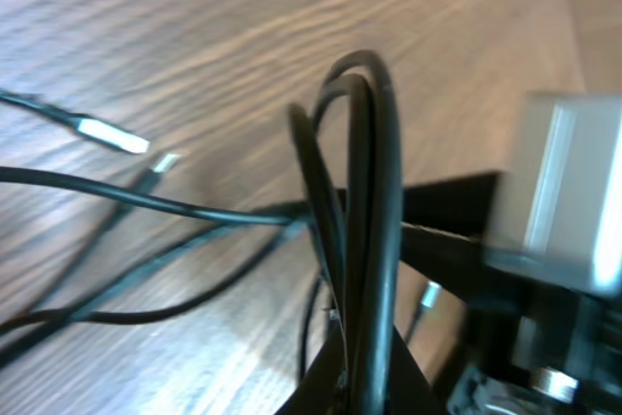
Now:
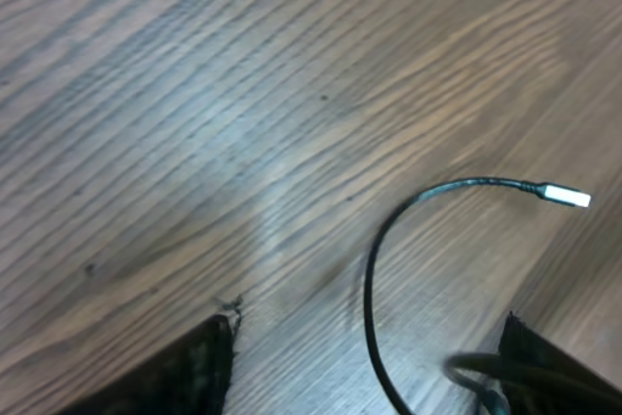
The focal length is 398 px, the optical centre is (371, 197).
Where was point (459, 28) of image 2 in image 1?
[256, 25]
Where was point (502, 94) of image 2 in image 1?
[298, 97]
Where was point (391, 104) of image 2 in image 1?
[174, 94]
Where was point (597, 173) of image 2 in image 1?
hidden
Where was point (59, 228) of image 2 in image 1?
out of view
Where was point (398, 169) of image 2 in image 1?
[182, 165]
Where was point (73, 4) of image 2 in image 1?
out of view
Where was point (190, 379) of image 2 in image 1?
on the gripper
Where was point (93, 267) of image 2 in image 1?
out of view
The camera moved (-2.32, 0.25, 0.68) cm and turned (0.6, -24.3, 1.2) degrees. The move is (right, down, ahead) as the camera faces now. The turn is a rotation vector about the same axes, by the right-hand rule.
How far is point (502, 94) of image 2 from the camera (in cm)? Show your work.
Same point in image 1: (298, 97)
Lens distortion: small
Without the rotation = (298, 97) rotated by (-0.6, 24.3, -1.2) degrees = (467, 100)
Disparity in x = 467 - 502 = -35 px
Pixels from centre = 467 - 371 = 96 px
Depth = (focal length * move right - pixels from centre * move ahead) / disparity = (398 * (-2.32) - 96 * 0.68) / (-35) = (-923.36 - 65.28) / (-35) = -988.64 / (-35) = 28.2 cm
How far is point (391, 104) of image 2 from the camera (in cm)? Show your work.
Same point in image 1: (174, 94)
Lens distortion: small
Without the rotation = (174, 94) rotated by (-0.6, 24.3, -1.2) degrees = (355, 111)
Disparity in x = 355 - 391 = -36 px
Pixels from centre = 355 - 371 = -16 px
Depth = (focal length * move right - pixels from centre * move ahead) / disparity = (398 * (-2.32) - (-16) * 0.68) / (-36) = (-923.36 - (-10.88)) / (-36) = -912.48 / (-36) = 25.3 cm
